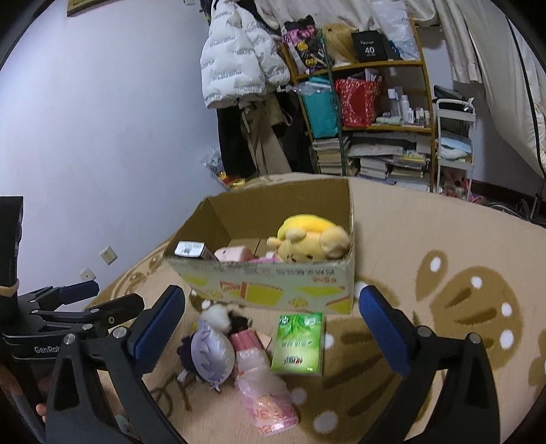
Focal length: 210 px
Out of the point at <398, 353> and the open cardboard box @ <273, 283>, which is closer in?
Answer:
the point at <398, 353>
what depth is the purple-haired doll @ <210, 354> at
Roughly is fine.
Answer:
18 centimeters
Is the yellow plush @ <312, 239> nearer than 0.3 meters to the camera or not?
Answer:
yes
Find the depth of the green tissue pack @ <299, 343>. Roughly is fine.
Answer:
20 centimeters
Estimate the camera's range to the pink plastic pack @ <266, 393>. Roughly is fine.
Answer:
17 centimeters
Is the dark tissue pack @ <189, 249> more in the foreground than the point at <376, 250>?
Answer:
yes
